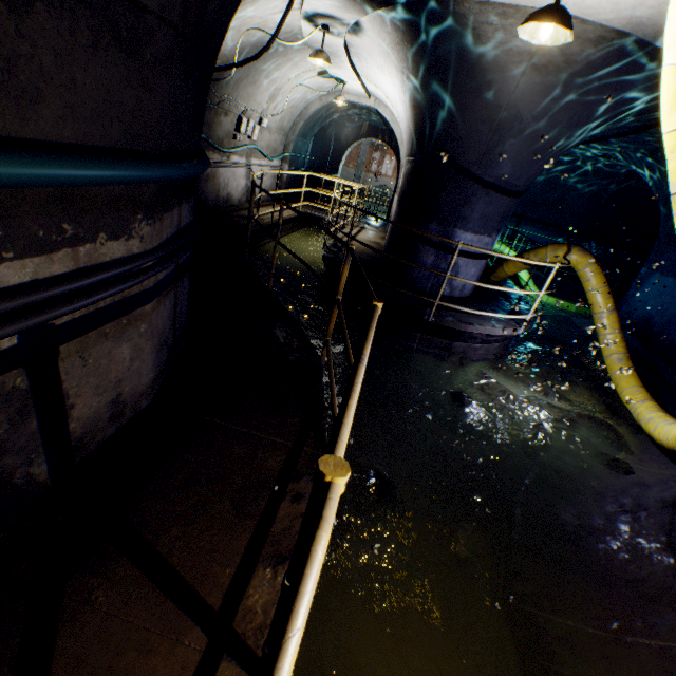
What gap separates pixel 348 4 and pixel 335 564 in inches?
265

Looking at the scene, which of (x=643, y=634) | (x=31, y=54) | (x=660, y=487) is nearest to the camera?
(x=31, y=54)

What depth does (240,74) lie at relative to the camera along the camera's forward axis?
741cm

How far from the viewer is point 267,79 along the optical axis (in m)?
8.40

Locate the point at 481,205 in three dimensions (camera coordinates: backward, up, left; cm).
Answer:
(-607, 238, -257)

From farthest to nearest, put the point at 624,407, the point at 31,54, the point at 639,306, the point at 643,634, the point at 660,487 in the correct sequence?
the point at 639,306
the point at 624,407
the point at 660,487
the point at 643,634
the point at 31,54

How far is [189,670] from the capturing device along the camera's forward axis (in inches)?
53.2

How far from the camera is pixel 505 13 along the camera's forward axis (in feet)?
12.7

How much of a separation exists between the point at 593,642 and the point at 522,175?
6.27m

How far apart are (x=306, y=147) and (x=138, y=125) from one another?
14.5 m

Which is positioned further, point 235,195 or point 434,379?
point 235,195

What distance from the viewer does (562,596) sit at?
2.85 meters

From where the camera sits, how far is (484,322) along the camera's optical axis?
6004mm

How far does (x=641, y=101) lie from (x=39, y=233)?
731cm

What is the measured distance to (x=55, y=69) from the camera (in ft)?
3.88

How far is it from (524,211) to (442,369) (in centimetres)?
1072

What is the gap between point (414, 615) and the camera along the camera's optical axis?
8.55ft

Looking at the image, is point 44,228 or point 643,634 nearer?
point 44,228

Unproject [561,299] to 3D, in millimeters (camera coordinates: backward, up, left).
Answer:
(-13188, 1504, -8716)

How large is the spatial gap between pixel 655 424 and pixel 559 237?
10837 millimetres

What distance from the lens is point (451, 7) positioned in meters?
4.10

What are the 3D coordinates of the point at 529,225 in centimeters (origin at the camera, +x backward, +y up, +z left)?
(-1346, 448, -763)

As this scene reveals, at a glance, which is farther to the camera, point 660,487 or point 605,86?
point 605,86
